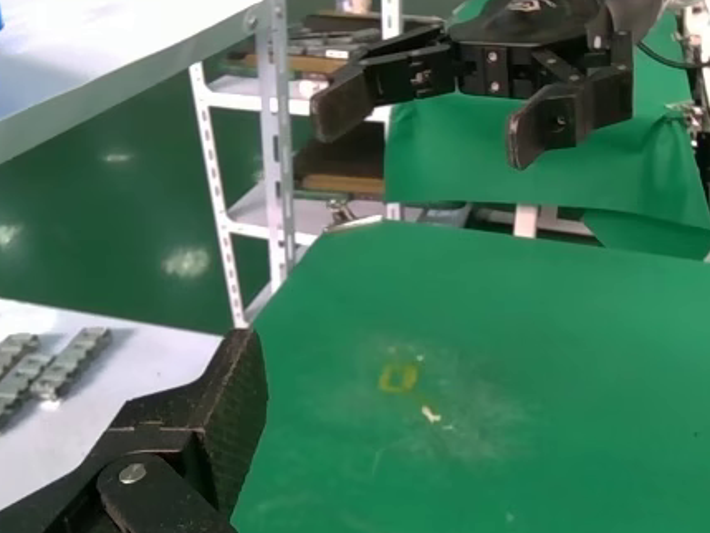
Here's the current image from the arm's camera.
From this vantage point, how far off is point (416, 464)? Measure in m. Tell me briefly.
Along the camera's viewing axis, point (416, 464) is 0.575m out.
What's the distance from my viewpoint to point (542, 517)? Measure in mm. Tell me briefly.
Point (542, 517) lies at roughly 527mm from the camera.
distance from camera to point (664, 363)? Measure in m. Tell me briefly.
The distance from the camera to point (664, 363) is 0.663m.
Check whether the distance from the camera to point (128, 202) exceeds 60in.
yes
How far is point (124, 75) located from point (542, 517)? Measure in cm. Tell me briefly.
Point (124, 75) and point (542, 517) are 42.9cm apart.
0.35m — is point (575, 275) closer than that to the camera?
no
